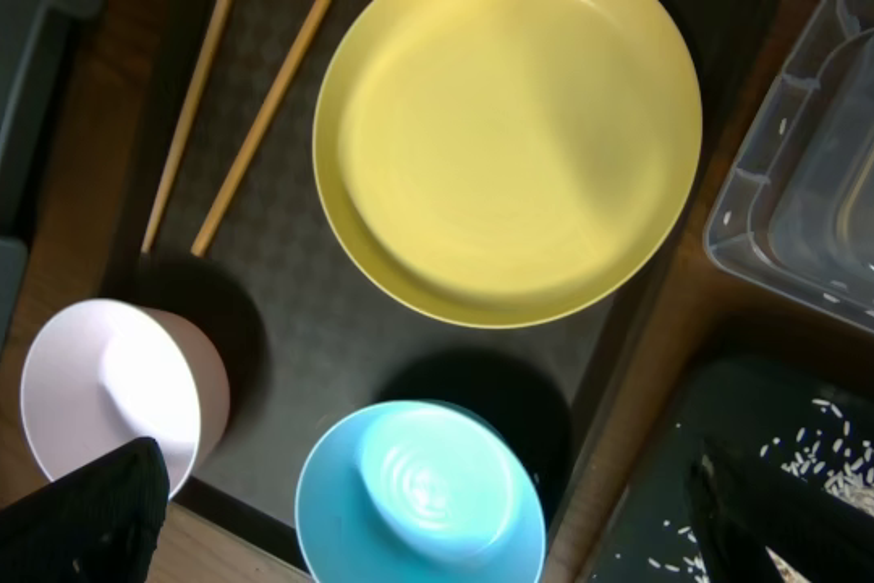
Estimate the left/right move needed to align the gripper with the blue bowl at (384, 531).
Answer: 1.7cm left
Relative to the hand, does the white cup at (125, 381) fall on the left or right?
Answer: left
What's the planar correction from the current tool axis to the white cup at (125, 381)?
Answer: 18.4cm left and 11.8cm down
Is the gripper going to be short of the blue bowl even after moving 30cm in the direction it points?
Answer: no
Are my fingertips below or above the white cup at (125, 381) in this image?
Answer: below
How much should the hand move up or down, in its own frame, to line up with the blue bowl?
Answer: 16.9cm down
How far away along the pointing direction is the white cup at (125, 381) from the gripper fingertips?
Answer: 20.2cm
